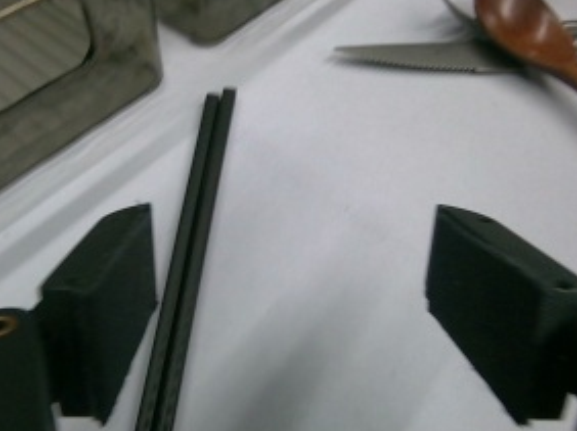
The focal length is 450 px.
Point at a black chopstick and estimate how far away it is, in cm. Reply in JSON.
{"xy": [158, 405], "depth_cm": 13.1}
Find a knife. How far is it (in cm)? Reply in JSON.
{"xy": [471, 56], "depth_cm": 22.3}
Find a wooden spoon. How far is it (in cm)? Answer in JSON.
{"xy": [520, 21], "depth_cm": 21.8}
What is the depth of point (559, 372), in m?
0.07
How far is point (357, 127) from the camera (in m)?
0.20
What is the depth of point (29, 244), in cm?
15.9
